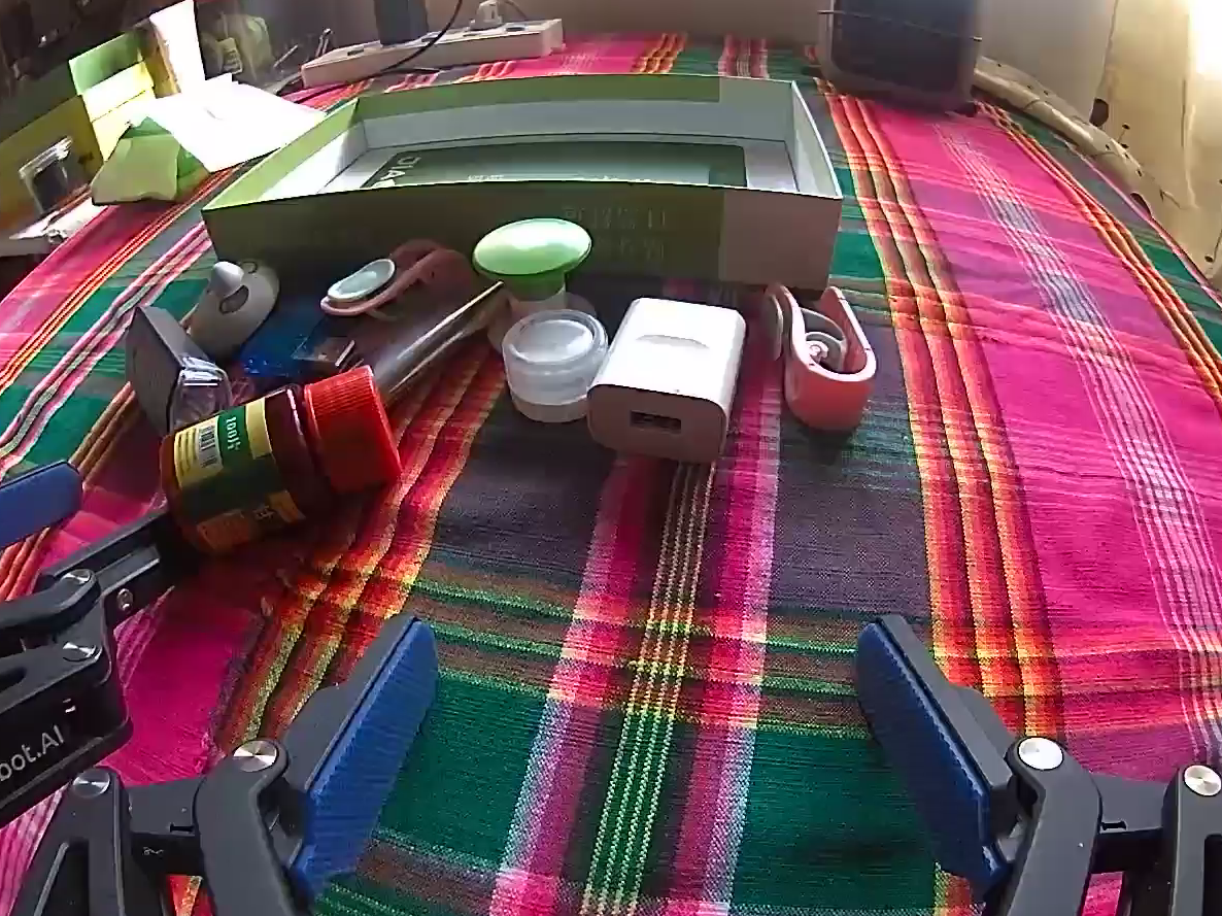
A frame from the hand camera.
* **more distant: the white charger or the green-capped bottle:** green-capped bottle
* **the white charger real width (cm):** 3.2
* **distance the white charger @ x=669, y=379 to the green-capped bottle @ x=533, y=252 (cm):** 5.7
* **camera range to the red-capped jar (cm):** 12.3
